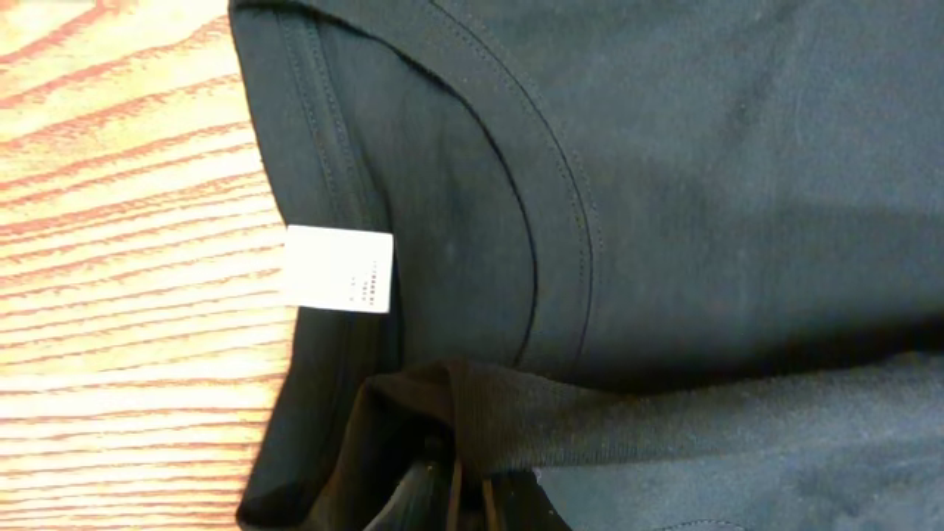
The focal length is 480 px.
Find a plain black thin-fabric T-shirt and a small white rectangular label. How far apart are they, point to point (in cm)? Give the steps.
Plain black thin-fabric T-shirt: pixel (708, 177), depth ≈ 17.0 cm
Small white rectangular label: pixel (341, 269), depth ≈ 15.8 cm
Difference in the image plane ≈ 13.1 cm
Depth difference = 17.0 - 15.8 = 1.2 cm
Straight-line distance = sqrt(difference in the image plane^2 + depth difference^2) = sqrt(13.1^2 + 1.2^2) = 13.2 cm
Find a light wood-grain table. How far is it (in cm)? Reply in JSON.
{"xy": [120, 251], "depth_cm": 15.6}
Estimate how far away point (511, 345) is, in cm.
16.8
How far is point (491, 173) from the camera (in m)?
0.166
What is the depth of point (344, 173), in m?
0.161
